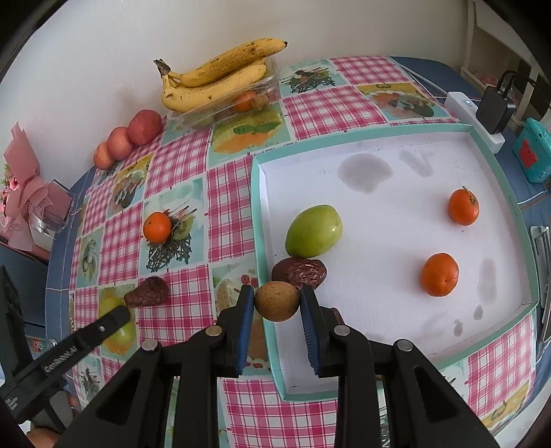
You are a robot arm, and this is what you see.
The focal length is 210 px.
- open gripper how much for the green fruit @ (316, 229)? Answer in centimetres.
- 5.0 cm
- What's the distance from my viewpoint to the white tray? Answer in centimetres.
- 17.5 cm
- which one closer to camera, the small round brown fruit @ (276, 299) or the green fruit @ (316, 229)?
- The small round brown fruit
